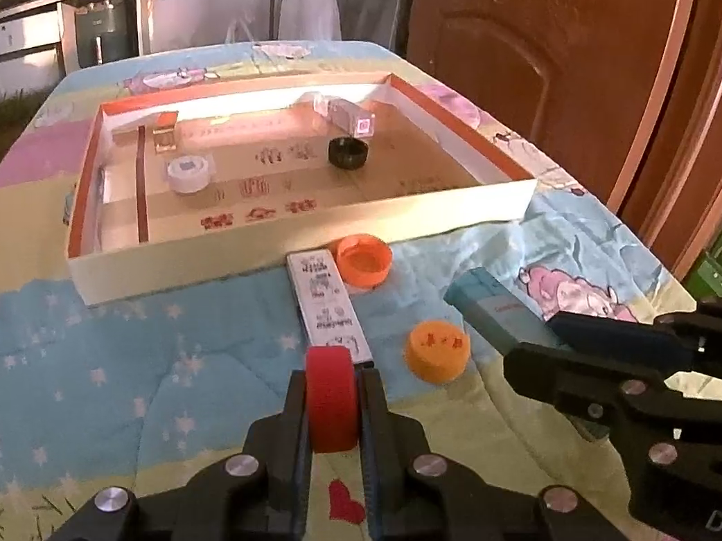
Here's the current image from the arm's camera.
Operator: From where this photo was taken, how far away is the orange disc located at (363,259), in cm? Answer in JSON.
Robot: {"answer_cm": 23.4}
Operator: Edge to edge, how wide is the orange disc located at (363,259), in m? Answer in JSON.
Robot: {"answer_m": 0.030}
